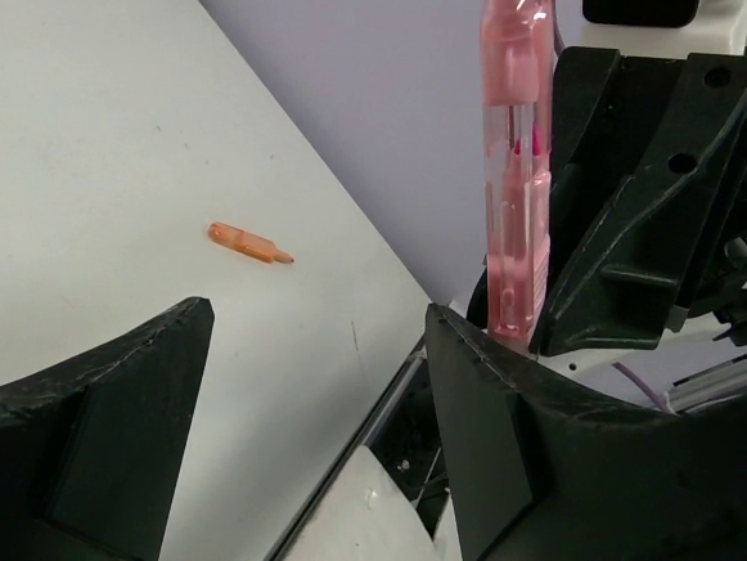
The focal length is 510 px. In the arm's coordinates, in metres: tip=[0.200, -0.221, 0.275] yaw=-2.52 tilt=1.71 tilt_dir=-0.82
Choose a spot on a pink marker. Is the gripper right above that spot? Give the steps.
Pink marker: at (517, 21)
Where the gripper would land: (12, 557)
Offset right in the image ≈ -0.025 m, after correcting for the viewing angle (in raw pixels, the point is right of the landing spot)
Offset up in the image ≈ -0.006 m, after correcting for the viewing angle (in raw pixels, the point is above the landing spot)
Image right, in the arm's axes = (cos(yaw), sin(yaw)) = (cos(-2.52), sin(-2.52)) = (-0.813, -0.582)
Image up, in the arm's axes = (-sin(yaw), cos(yaw)) = (0.582, -0.813)
Move = offset right × image right + offset up × image up = -0.025 × (-0.813, -0.582) + (-0.006) × (0.582, -0.813) = (0.017, 0.019) m
Target = tip + move = (0.200, -0.221) + (0.017, 0.019) = (0.217, -0.202) m
Distance to move = √(0.017² + 0.019²) = 0.025 m
Lined up (within 0.02 m)? 0.025 ≥ 0.02, so no
